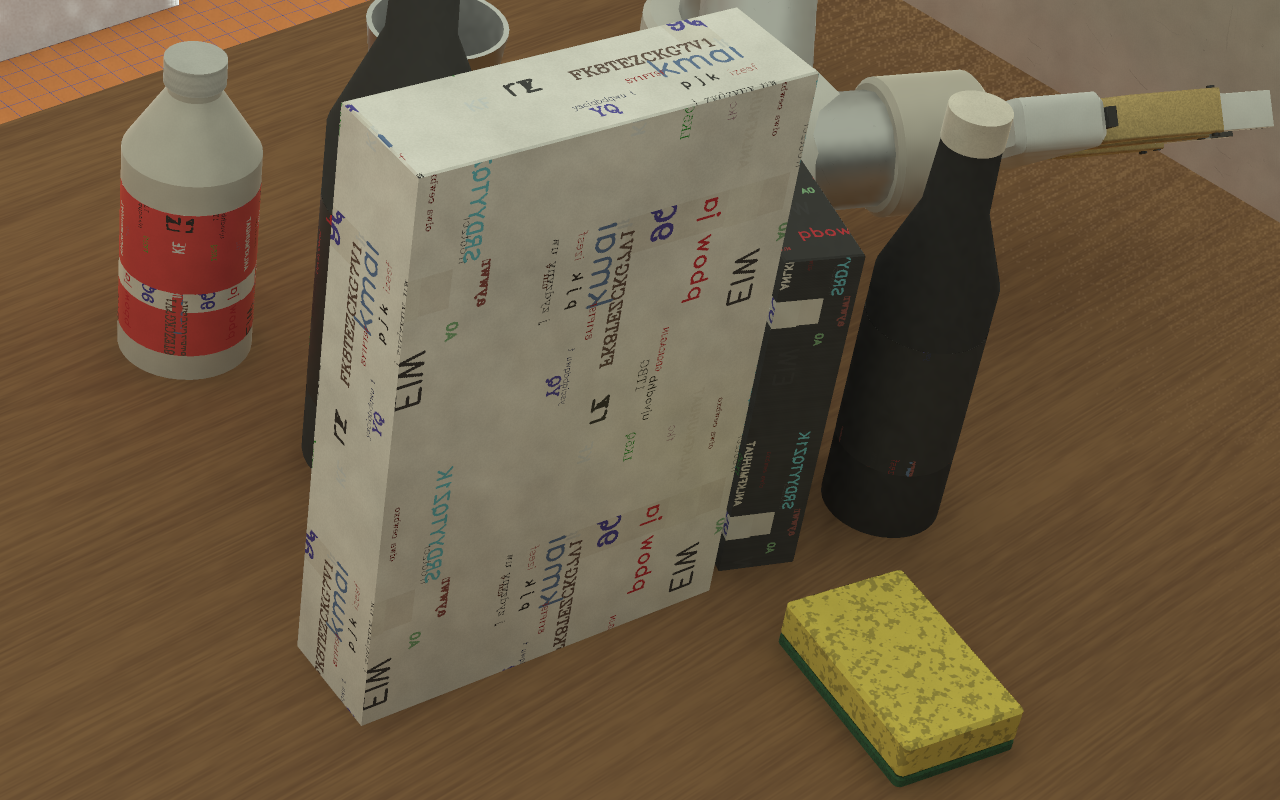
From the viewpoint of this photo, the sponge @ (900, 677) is 1.15 metres away.
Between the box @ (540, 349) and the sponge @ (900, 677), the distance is 0.24 metres.
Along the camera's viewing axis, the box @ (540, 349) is 1.04 metres out.
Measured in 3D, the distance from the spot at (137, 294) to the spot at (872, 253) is 0.43 metres.
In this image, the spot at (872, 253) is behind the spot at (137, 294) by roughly 0.20 metres.
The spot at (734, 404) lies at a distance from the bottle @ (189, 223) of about 0.29 metres.
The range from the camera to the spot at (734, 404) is 1.14 metres.
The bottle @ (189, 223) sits 1.23 metres from the camera.
